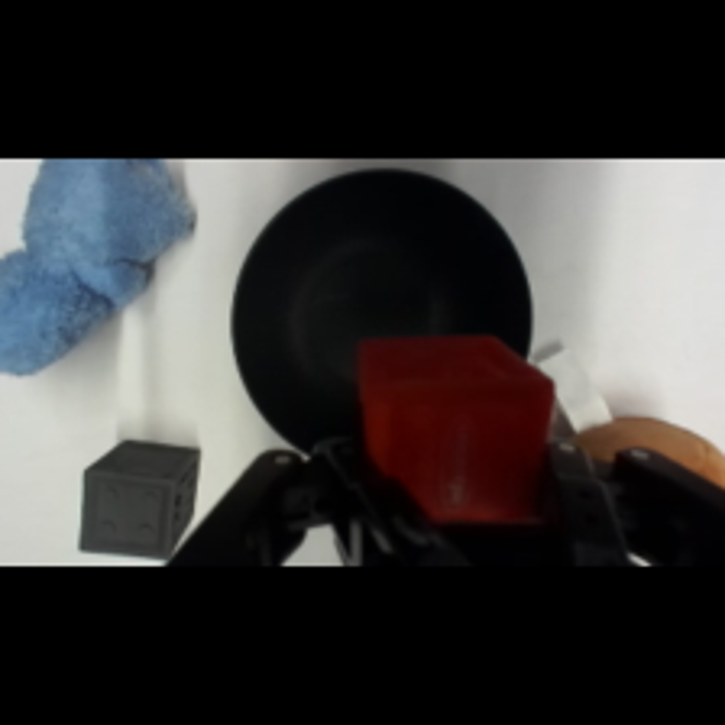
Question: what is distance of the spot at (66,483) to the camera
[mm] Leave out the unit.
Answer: 289

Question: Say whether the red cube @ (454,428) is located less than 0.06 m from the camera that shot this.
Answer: No.

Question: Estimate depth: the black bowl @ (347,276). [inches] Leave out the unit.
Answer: 11.1

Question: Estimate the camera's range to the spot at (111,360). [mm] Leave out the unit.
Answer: 279

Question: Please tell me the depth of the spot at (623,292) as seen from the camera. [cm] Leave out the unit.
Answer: 30.2

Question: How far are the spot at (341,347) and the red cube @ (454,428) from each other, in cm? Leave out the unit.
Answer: 18.7

